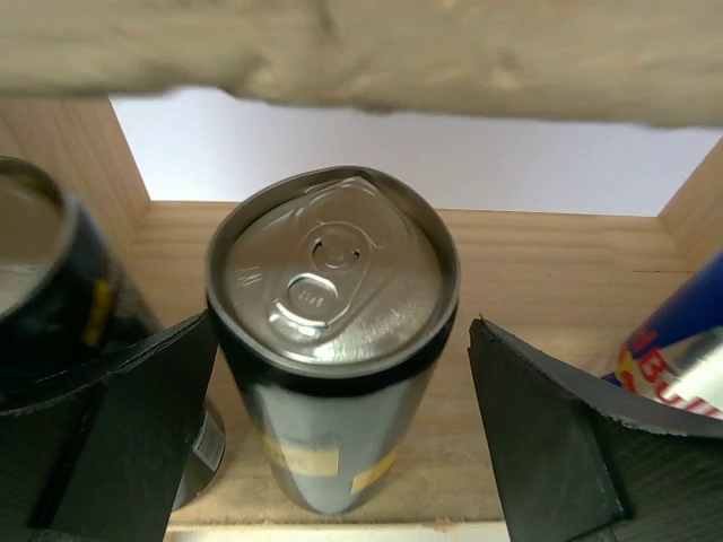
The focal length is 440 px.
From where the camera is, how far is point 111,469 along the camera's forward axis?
0.287 ft

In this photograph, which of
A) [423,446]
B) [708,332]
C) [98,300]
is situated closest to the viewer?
[98,300]

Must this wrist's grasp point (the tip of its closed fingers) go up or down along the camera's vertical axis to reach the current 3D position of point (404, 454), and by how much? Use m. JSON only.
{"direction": "down", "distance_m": 0.070}

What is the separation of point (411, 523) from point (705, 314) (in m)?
0.144

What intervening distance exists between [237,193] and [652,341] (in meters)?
0.275

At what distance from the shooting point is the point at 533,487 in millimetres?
94

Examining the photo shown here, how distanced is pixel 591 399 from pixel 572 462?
12 millimetres

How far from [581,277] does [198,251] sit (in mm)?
254

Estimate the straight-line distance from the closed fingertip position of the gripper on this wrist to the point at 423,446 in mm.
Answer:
103

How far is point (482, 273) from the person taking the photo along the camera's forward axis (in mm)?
289

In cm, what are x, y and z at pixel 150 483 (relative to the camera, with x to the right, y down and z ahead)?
(-4.9, 5.0, 10.3)

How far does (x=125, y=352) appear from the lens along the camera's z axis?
0.105 metres

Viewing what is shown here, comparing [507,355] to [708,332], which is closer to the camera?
[507,355]

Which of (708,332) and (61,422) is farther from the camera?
(708,332)

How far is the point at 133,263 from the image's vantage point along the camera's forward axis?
11.01 inches

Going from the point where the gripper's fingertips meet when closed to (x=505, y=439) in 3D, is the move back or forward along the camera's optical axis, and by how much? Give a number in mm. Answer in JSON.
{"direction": "back", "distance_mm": 36}

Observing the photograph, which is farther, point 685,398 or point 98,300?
point 685,398

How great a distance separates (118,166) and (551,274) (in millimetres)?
286

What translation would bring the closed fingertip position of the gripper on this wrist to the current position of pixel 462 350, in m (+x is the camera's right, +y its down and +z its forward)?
(0.065, 0.026, 0.104)

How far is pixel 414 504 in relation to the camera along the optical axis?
0.202m

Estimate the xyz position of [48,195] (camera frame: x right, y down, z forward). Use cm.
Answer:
(-7.2, -1.8, 10.1)

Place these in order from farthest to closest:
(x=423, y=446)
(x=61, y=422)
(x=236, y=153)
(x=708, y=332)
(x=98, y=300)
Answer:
(x=236, y=153) → (x=423, y=446) → (x=708, y=332) → (x=98, y=300) → (x=61, y=422)

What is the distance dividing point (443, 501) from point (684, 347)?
12.1 centimetres

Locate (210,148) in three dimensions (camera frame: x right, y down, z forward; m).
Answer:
(-0.102, -0.086, 0.302)

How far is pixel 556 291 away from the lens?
0.930 feet

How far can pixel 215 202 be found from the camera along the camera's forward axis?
32.0cm

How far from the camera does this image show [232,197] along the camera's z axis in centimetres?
33.3
